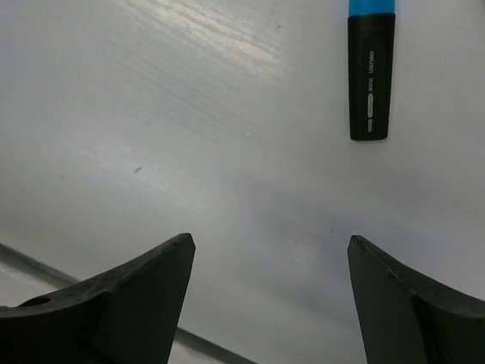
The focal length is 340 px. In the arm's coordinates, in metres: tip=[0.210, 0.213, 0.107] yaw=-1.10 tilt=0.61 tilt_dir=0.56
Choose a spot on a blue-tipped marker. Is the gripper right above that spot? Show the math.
Blue-tipped marker: at (371, 25)
Spot straight below the gripper: (283, 191)
Gap right in the image ≈ 0.052 m
Gap up in the image ≈ 0.104 m
Image right, in the arm's axes = (cos(yaw), sin(yaw)) = (cos(-1.10), sin(-1.10)) = (0.454, -0.891)
Image up, in the arm's axes = (-sin(yaw), cos(yaw)) = (0.891, 0.454)
Move = gap right · image right + gap up · image up = 0.052 · (0.454, -0.891) + 0.104 · (0.891, 0.454) = (0.116, 0.001) m
Goal = tip + move = (0.210, 0.213) + (0.116, 0.001) = (0.326, 0.214) m
Distance to move = √(0.116² + 0.001²) = 0.116 m
Lined up (within 0.02 m)? 0.116 ≥ 0.02, so no
